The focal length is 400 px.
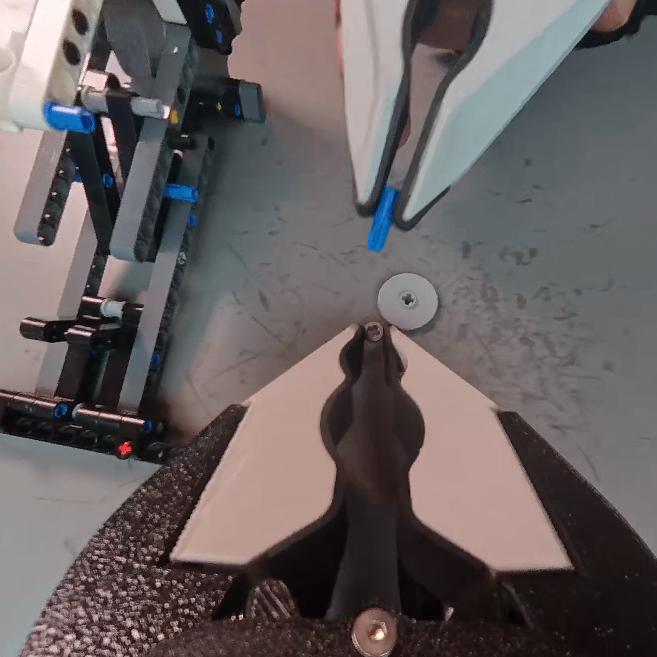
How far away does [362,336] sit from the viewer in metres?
0.143

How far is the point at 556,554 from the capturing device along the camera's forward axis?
0.057 metres

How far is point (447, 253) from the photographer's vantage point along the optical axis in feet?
0.553

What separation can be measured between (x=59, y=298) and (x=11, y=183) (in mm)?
64

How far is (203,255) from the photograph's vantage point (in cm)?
18.2

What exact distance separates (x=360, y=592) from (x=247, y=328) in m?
0.107

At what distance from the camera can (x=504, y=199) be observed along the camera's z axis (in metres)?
0.174

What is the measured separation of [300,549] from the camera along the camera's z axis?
6.4 cm

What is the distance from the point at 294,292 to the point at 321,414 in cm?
8.6

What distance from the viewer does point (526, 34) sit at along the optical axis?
87mm

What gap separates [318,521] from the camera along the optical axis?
0.067 metres

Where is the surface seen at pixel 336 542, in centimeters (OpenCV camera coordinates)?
(0.2, 4.1, 7.2)

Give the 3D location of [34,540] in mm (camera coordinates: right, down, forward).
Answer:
(-102, 76, 149)

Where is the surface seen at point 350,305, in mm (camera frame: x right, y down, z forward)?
(11, -8, 166)

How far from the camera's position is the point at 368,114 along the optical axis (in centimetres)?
9.8

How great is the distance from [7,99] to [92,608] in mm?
110

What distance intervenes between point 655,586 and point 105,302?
7.04 inches

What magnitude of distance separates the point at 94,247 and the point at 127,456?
0.268 feet
